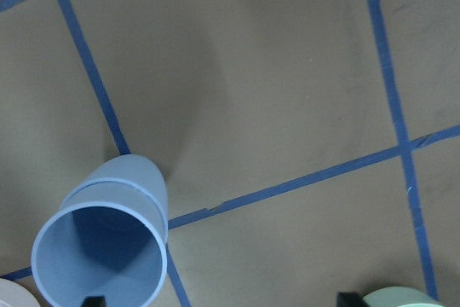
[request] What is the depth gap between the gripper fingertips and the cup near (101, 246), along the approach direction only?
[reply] about 16.2 cm
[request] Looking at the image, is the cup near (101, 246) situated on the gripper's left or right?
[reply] left
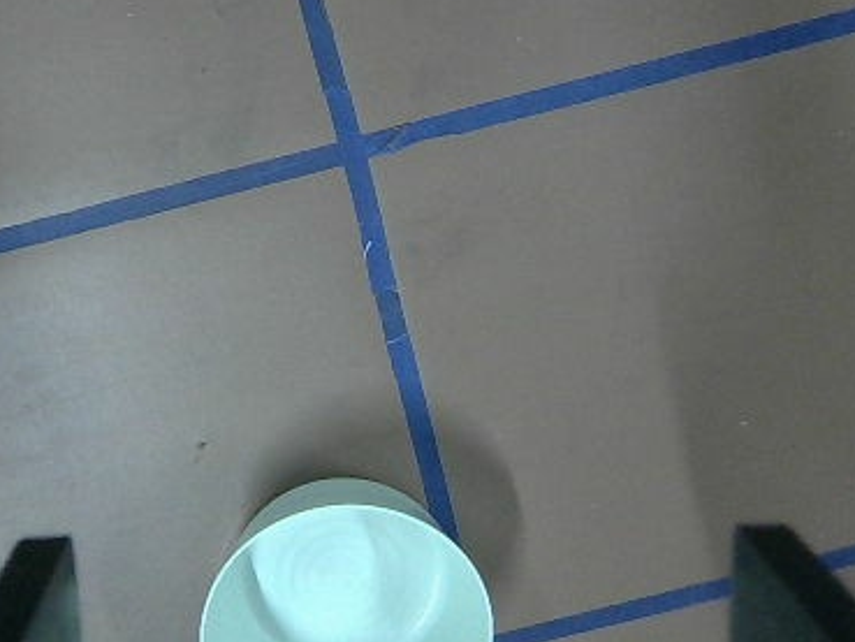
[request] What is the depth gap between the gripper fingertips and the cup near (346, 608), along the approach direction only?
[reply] about 30.3 cm
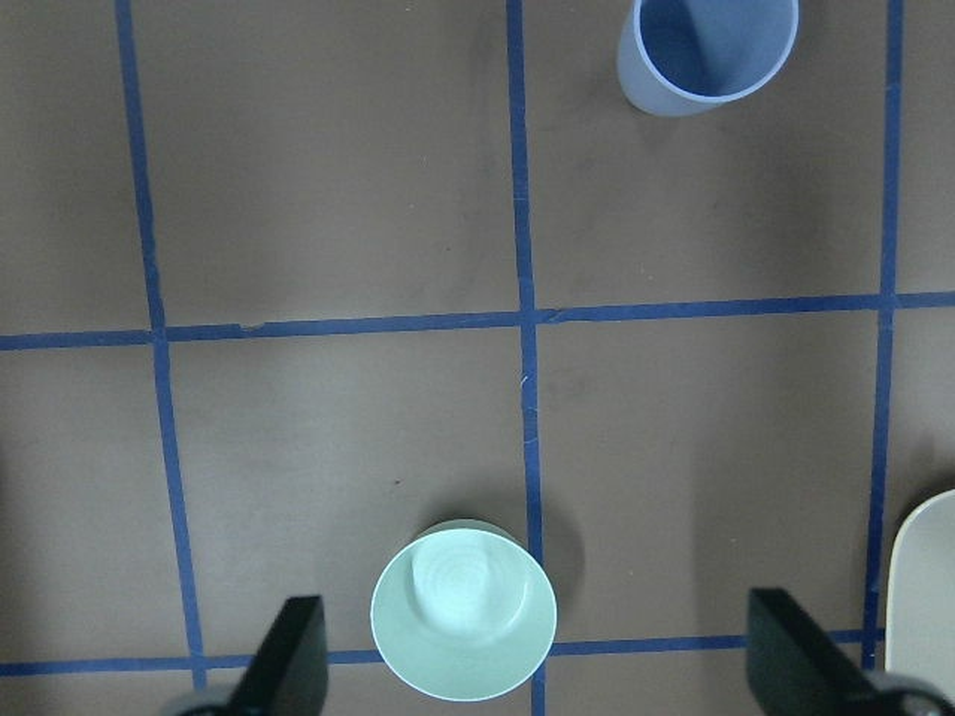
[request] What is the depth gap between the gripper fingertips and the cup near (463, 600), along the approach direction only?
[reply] about 31.2 cm
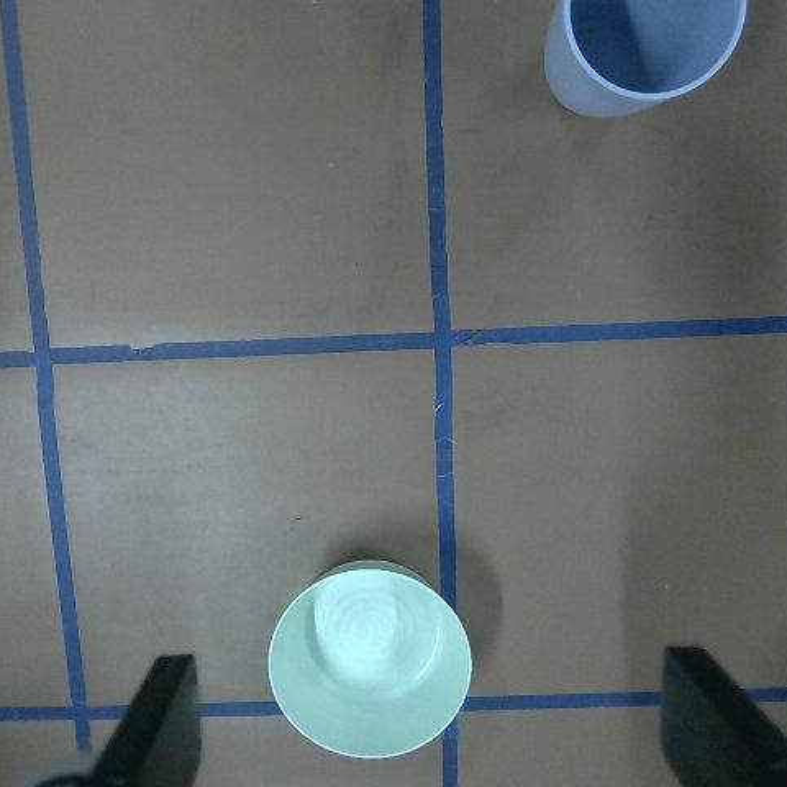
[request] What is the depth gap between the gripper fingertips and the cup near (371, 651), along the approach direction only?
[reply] about 31.6 cm
